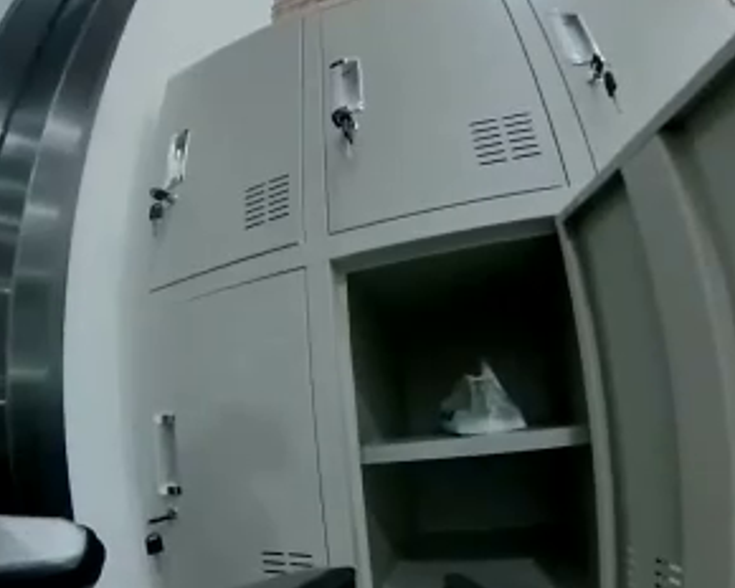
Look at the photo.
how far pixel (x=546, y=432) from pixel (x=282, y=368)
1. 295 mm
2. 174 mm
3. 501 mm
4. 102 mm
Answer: 1.
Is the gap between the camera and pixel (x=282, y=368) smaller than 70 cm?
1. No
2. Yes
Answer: 2.
